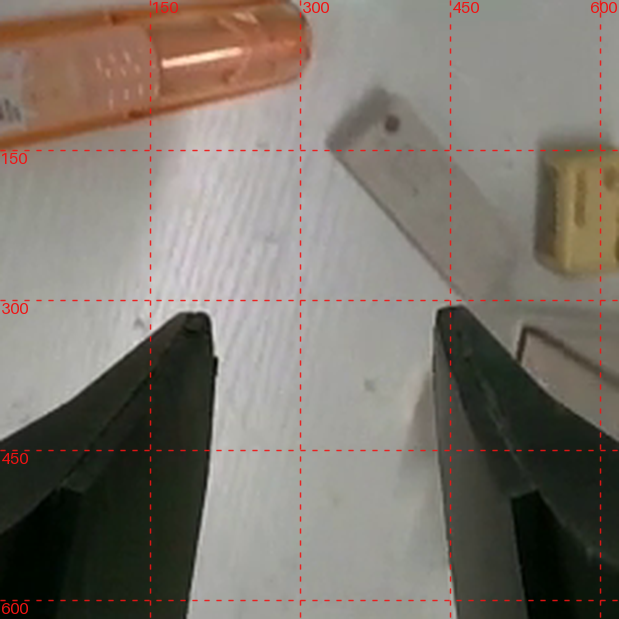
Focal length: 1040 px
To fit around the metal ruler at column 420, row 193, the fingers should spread 2.1 cm.
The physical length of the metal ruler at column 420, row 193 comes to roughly 6.1 cm.
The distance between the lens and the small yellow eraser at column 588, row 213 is 26.9 cm.
